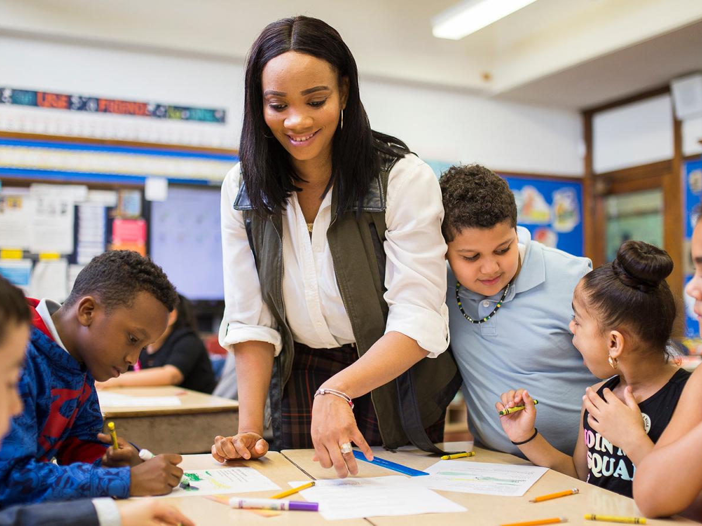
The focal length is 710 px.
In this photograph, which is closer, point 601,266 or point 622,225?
point 601,266

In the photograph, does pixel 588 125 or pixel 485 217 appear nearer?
pixel 485 217

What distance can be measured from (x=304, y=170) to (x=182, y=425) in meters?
1.43

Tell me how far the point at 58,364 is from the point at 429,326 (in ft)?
2.39

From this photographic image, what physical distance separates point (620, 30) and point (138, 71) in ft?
10.4

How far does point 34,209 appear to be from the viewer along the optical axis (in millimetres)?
4528

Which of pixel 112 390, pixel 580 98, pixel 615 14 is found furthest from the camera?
pixel 580 98

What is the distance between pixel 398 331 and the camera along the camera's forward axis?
1.46 metres

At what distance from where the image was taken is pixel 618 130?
587 cm

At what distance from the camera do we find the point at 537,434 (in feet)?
4.94

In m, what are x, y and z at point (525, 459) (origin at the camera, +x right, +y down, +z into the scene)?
(0.39, 0.44, 1.58)

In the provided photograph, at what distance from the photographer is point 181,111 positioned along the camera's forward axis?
4.87m

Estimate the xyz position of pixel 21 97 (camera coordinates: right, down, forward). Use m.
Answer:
(-2.07, -1.04, 4.46)

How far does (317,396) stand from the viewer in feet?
4.47

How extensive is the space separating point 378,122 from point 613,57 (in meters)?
1.71

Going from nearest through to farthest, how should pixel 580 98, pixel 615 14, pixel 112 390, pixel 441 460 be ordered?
pixel 441 460 → pixel 112 390 → pixel 615 14 → pixel 580 98

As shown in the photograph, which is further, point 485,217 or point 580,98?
point 580,98

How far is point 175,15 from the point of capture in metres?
4.73

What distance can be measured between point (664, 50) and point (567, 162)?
158 centimetres

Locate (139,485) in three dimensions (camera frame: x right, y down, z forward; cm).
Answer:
(-36, 38, 120)

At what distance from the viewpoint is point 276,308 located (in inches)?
64.3

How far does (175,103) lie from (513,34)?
8.65 feet

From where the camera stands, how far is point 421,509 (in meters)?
1.12
